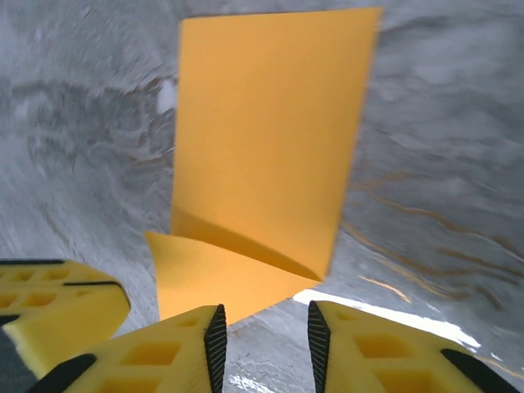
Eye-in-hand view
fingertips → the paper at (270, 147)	2.7 inches
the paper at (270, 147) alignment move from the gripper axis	right: 0.1 inches, then up: 1.3 inches
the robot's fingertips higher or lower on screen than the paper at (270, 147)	lower
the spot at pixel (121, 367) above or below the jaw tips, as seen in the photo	below
